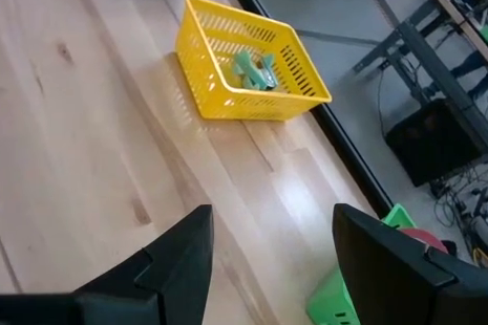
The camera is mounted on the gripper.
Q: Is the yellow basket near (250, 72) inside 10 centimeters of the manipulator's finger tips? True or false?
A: false
